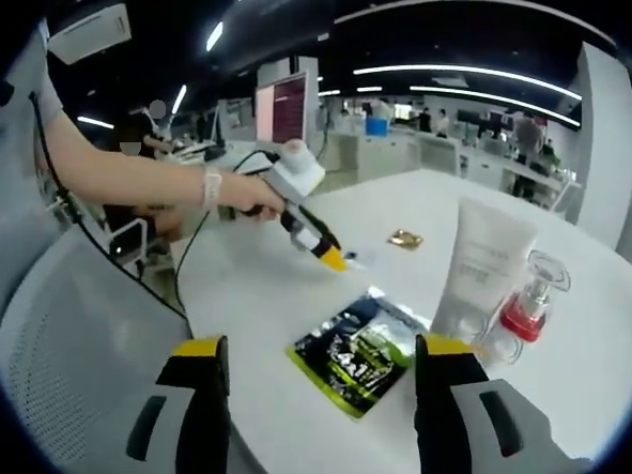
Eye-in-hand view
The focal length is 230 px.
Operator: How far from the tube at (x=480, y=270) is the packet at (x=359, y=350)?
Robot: Roughly 0.165m.
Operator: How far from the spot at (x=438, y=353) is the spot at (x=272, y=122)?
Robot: Roughly 0.784m.
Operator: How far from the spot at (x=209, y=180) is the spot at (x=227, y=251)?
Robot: Roughly 0.202m.
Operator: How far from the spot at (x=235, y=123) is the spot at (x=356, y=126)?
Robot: Roughly 2.785m.
